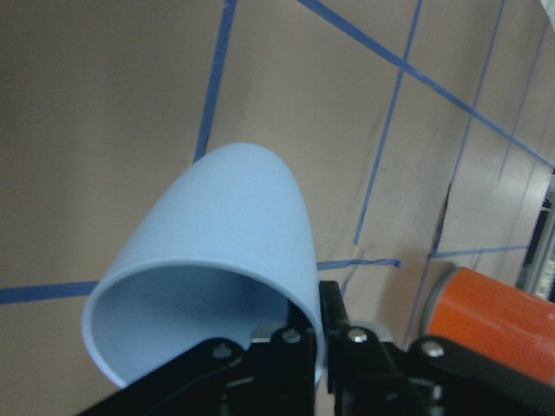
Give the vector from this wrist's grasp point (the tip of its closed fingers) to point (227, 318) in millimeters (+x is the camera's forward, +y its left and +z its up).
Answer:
(29, 38, -13)

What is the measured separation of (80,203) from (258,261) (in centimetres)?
16.5

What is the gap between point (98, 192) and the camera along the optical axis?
0.821 ft

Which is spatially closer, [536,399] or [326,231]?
[536,399]

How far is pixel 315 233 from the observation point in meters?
0.422

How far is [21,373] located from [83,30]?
209 mm

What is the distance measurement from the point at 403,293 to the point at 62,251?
0.516 m

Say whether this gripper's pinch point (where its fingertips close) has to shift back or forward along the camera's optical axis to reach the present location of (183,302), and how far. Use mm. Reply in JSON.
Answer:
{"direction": "forward", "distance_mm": 24}

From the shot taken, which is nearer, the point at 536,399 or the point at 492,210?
the point at 536,399

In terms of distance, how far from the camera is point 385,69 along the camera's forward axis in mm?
425

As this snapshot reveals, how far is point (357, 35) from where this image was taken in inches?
14.87

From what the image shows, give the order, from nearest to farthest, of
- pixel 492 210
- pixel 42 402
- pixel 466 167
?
pixel 42 402 < pixel 466 167 < pixel 492 210

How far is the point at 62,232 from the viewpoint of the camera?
24.2 cm

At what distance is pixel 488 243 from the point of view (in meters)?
0.893

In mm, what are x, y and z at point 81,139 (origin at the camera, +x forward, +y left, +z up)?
(234, 117, 38)

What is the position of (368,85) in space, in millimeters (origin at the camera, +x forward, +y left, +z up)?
(411, -85, 123)

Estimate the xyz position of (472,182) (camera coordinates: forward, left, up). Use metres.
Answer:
(0.708, -0.327, 0.042)

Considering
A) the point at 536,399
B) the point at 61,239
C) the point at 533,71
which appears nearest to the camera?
the point at 536,399

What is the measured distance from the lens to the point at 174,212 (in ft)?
0.462

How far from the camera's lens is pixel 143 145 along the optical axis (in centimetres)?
26.1

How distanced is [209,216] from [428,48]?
1.415 feet

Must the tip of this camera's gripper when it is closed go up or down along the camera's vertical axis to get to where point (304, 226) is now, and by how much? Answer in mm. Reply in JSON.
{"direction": "up", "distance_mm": 30}

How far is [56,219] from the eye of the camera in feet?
0.778

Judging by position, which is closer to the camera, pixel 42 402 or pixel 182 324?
pixel 182 324

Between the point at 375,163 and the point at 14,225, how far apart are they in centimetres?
35.5

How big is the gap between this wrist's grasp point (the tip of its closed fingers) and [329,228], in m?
0.283

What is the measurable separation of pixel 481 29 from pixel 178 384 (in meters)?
0.617
